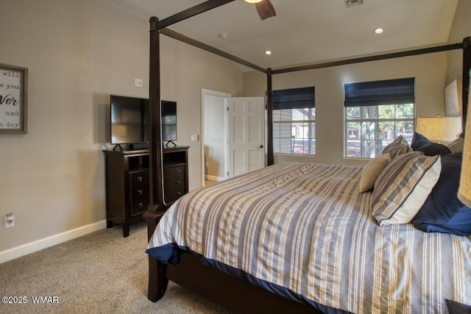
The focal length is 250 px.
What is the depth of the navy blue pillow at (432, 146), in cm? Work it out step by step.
Edges: (413, 135), (451, 152)
True span ≈ 30.4 cm
Apparent span = sqrt((451 - 413)^2 + (152 - 135)^2) = 42 px
Distance from the camera = focal length * true span / apparent span = 250 * 30.4 / 42 = 181.0 cm
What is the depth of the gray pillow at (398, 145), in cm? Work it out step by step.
Edges: (381, 154), (404, 137)
True span ≈ 25.0 cm
Apparent span = sqrt((404 - 381)^2 + (154 - 137)^2) = 29 px
Distance from the camera = focal length * true span / apparent span = 250 * 25.0 / 29 = 215.5 cm
